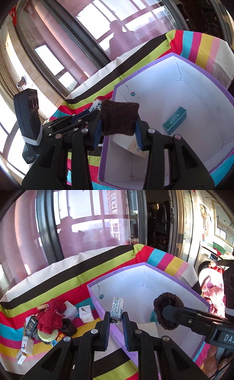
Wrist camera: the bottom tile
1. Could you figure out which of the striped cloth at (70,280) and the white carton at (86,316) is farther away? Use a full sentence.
Between the white carton at (86,316) and the striped cloth at (70,280), the one that lies farther from the camera is the striped cloth.
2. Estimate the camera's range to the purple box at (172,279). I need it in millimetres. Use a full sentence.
The distance between the lens and the purple box at (172,279) is 253 millimetres.
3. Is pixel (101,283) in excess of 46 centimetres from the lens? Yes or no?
no
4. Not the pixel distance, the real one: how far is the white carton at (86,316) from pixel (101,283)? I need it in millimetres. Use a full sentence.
Pixel (101,283) lies at a distance from the white carton at (86,316) of about 111 millimetres.
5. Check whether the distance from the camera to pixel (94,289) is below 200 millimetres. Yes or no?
no
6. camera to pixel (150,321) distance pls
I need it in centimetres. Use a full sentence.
In camera coordinates, pixel (150,321) has a depth of 24 centimetres.
